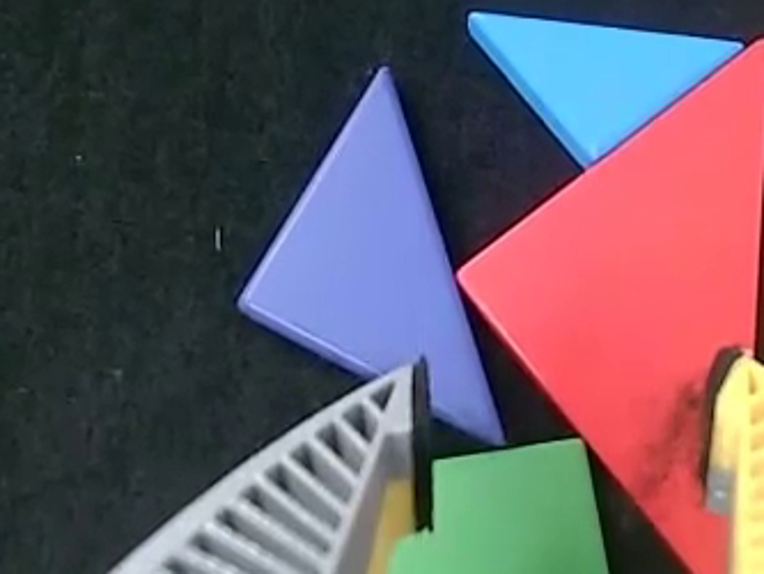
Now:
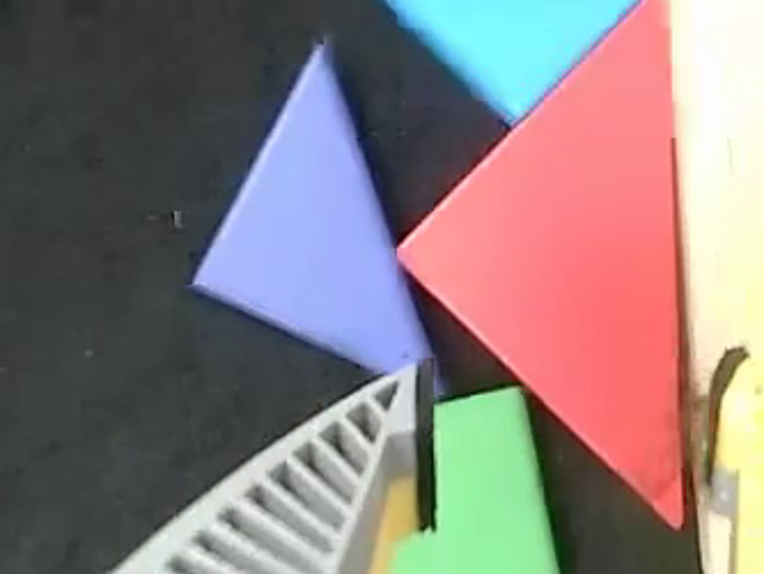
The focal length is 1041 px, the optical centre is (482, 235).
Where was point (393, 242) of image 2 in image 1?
[452, 269]
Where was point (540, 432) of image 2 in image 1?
[602, 494]
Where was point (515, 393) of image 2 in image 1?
[575, 447]
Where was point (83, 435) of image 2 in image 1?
[102, 466]
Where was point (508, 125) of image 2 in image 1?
[581, 166]
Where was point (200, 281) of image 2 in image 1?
[245, 302]
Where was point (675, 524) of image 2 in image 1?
out of view
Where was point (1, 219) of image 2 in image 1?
[36, 230]
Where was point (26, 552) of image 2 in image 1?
out of view
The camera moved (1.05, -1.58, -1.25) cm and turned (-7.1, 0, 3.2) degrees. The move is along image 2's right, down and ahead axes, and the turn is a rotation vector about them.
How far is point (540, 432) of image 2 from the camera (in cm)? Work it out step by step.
Same point in image 1: (602, 494)
Lens distortion: small
Corrected for the turn = (602, 494) rotated by (7.1, 0, -3.2) degrees = (610, 354)
Disparity in y = 354 - 432 = -78 px
Pixels from centre = 354 - 235 = 119 px
Depth = (focal length · move down - pixels from centre · move ahead) / disparity = (1041 · (-1.58) - 119 · (-1.25)) / (-78) = (-1644.78 - (-148.75)) / (-78) = -1496.03 / (-78) = 19.2 cm
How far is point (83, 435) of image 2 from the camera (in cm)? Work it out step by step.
Same point in image 1: (102, 466)
Lens distortion: small
Corrected for the turn = (102, 466) rotated by (7.1, 0, -3.2) degrees = (119, 354)
Disparity in y = 354 - 435 = -81 px
Pixels from centre = 354 - 235 = 119 px
Depth = (focal length · move down - pixels from centre · move ahead) / disparity = (1041 · (-1.58) - 119 · (-1.25)) / (-81) = (-1644.78 - (-148.75)) / (-81) = -1496.03 / (-81) = 18.5 cm
